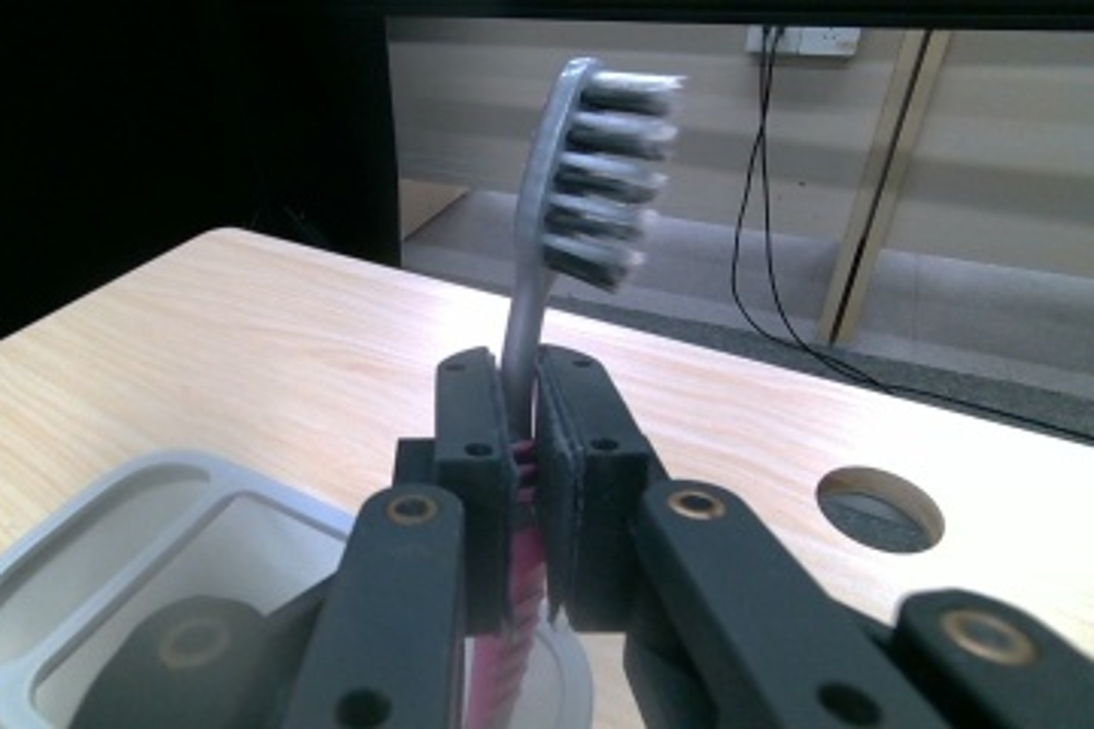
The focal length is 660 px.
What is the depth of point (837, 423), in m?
0.34
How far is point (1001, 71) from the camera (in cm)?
107.4
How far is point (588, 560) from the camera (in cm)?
7.8
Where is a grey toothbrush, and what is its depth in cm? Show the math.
Pixel: (591, 183)
Edge pixels: (514, 233), (633, 267)
Size in the image = sqrt((633 - 514)**2 + (267 - 233)**2) = 124 px
Actual size ~ 1.7 cm
Distance from the camera = focal length * actual size / size in the image = 660 * 1.7 / 124 = 9.0 cm
